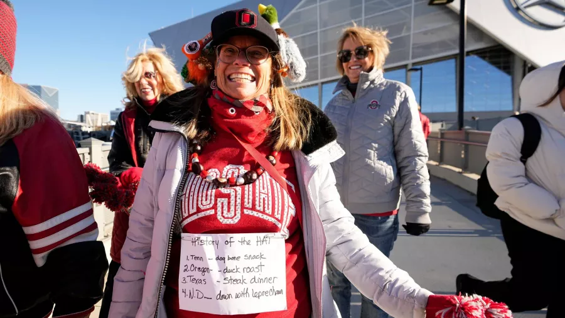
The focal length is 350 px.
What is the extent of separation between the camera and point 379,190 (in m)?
2.47

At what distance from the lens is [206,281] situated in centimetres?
127

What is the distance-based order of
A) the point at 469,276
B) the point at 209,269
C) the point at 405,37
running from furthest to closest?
the point at 405,37 → the point at 469,276 → the point at 209,269

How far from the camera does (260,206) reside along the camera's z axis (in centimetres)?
136

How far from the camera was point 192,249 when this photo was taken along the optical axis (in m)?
1.31

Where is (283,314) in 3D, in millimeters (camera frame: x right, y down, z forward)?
(4, 590, 1344)

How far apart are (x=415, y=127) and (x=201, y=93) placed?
1544 mm

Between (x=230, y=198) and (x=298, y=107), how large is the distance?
563 millimetres

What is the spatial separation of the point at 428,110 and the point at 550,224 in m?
23.9

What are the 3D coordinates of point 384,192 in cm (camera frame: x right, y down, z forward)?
(71, 23, 247)

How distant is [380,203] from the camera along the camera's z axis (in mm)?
2482

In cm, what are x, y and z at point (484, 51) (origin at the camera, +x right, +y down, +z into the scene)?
(1346, -714, 2359)

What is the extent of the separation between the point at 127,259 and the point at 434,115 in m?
25.6

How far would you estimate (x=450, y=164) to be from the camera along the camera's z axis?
33.2 feet

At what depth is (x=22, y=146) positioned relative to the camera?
119cm

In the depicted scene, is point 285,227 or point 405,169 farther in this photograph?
point 405,169

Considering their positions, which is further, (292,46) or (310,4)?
(310,4)

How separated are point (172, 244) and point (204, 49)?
0.87 meters

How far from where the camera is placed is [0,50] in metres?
1.22

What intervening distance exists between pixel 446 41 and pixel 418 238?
71.9 ft

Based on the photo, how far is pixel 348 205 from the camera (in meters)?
2.56

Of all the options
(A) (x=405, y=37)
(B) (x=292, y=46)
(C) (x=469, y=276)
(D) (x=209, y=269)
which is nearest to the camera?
(D) (x=209, y=269)

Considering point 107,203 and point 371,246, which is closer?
point 371,246
